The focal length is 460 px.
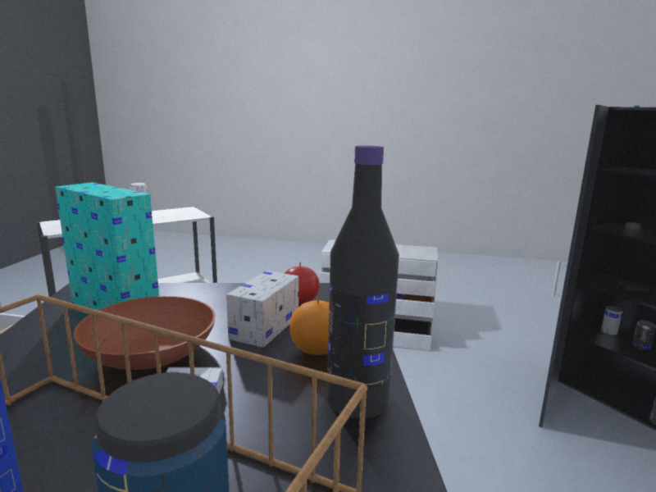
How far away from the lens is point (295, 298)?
761 mm

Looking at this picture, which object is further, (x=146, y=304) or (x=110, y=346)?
(x=146, y=304)

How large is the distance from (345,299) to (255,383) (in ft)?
0.62

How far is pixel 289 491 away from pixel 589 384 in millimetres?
2371

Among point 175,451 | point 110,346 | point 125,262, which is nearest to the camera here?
point 175,451

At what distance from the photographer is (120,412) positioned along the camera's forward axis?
0.29 m

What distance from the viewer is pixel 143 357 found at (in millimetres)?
565

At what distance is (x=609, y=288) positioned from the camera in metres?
2.03

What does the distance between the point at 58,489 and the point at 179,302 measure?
334 mm

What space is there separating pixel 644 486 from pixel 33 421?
6.310 feet

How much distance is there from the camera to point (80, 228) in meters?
0.74

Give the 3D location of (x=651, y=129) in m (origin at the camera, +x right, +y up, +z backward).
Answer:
(1.373, 0.496, -1.967)

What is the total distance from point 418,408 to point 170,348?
5.457ft

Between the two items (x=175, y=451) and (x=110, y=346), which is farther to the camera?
(x=110, y=346)

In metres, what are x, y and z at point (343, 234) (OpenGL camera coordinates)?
(0.016, 0.012, -0.493)

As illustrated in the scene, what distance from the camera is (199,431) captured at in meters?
0.28

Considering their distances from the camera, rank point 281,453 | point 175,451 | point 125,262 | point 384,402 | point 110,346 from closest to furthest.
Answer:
point 175,451 → point 281,453 → point 384,402 → point 110,346 → point 125,262

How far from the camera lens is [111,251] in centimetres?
69.9

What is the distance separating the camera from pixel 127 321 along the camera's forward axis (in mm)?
492

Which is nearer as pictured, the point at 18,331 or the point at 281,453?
the point at 281,453

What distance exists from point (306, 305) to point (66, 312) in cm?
29.7

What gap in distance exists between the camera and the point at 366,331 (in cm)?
49.7

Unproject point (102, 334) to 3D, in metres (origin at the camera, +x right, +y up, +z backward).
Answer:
(-0.323, -0.128, -0.665)
